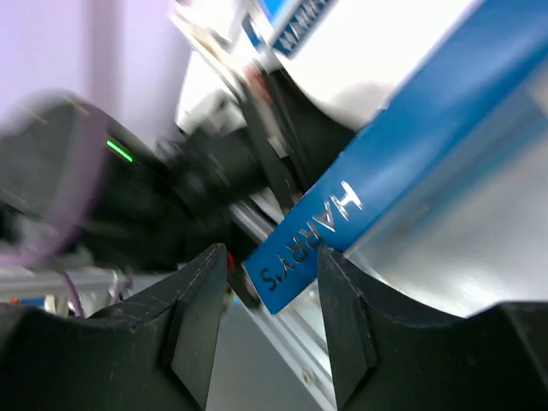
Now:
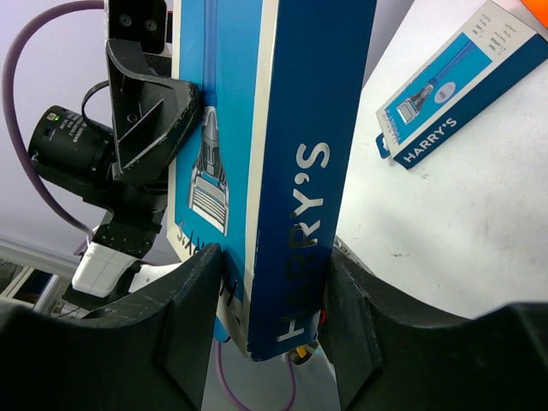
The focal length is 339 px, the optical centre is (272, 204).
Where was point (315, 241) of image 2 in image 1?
moved
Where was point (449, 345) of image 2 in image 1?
on the gripper
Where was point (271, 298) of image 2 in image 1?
moved
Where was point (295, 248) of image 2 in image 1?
moved
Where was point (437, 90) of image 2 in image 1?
out of view
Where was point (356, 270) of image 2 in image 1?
on the gripper
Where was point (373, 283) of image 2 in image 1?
on the gripper
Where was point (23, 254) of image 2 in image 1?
out of view
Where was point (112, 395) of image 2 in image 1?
on the gripper
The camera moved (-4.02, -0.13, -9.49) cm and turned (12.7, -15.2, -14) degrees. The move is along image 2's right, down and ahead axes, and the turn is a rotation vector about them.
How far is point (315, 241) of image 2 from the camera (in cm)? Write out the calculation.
Match in image 1: it moved, so can't triangulate
Estimated depth ~ 11.5 cm
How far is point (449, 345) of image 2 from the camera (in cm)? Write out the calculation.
Match in image 1: it moves with the camera, so can't triangulate
Estimated depth ~ 3.1 cm
